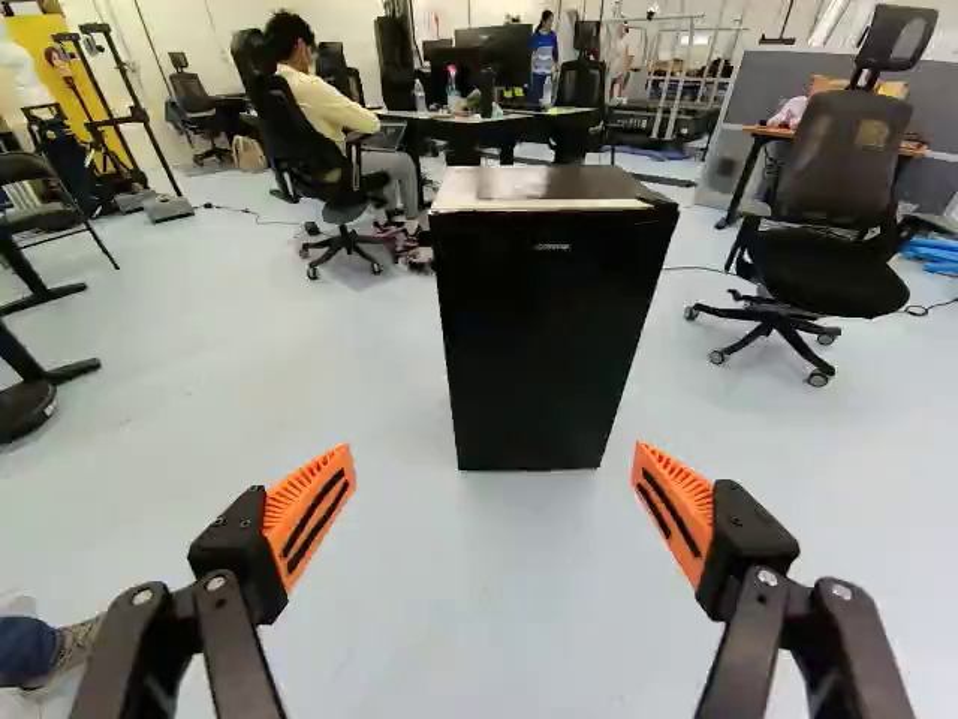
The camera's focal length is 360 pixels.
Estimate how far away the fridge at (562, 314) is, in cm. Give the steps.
Real size ≈ 45.9 cm
Edge pixels: (440, 314), (647, 314)
Size in pixels = 647 − 440 = 207 px
Distance = focal length × real size ÷ size in pixels = 360 × 45.9 ÷ 207 = 79.8 cm
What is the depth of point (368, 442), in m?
1.260
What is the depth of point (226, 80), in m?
4.840
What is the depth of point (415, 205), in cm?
253.2
